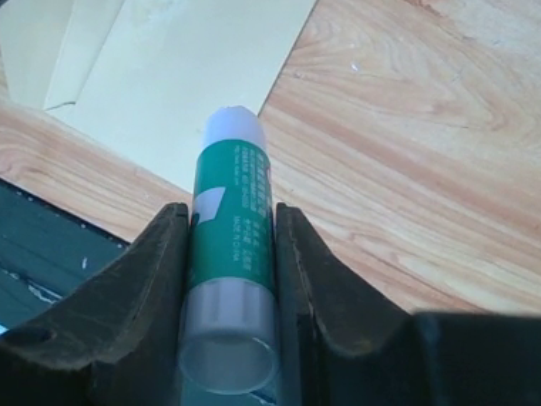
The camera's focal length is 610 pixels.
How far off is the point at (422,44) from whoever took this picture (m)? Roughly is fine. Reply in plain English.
In camera coordinates, the point at (422,44) has a depth of 0.28 m.
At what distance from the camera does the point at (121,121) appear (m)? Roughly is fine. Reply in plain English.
From the lens, the point at (121,121) is about 0.33 m away.
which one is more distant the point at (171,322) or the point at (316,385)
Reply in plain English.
Between the point at (316,385) and the point at (171,322), the one that lies farther from the camera is the point at (171,322).
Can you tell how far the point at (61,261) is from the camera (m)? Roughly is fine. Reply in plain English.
The point at (61,261) appears at a camera distance of 0.39 m.
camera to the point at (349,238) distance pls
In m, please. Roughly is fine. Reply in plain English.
In camera coordinates, the point at (349,238) has a depth of 0.34 m.
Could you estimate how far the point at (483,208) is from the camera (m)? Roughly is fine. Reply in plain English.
The camera sees the point at (483,208) at a depth of 0.31 m.
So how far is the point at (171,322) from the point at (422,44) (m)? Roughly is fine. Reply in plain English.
The vector from the point at (171,322) to the point at (422,44) has a length of 0.21 m.
